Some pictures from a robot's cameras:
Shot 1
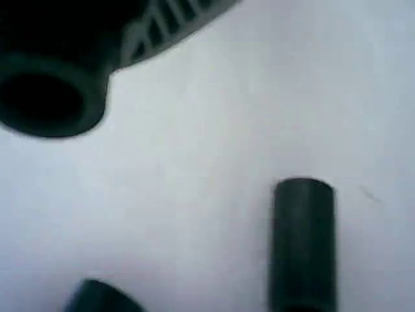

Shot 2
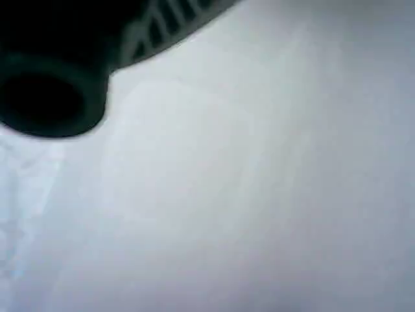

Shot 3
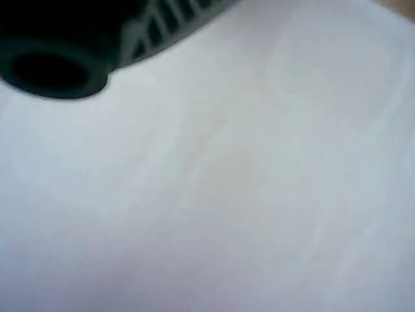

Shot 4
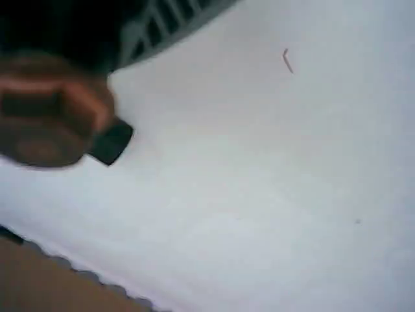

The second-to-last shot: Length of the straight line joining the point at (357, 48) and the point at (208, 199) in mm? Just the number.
174
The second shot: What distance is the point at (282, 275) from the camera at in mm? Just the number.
273
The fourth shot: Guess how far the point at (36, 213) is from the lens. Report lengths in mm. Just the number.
223
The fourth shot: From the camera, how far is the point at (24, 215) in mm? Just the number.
222
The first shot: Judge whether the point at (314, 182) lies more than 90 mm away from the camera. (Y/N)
Y
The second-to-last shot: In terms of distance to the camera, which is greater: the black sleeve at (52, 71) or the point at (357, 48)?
point at (357, 48)
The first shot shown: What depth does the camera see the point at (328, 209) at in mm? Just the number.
209
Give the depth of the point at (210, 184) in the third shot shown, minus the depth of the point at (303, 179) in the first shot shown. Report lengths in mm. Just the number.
42
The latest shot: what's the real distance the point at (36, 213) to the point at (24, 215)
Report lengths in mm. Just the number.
9
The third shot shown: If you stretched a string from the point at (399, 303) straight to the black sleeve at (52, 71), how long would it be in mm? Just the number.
318
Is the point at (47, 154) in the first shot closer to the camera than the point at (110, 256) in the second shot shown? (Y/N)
Y
